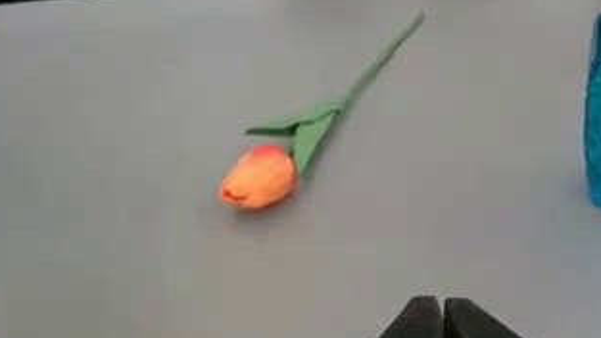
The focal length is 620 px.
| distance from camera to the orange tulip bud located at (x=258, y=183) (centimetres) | 34 |
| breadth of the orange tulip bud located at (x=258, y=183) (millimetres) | 44 |
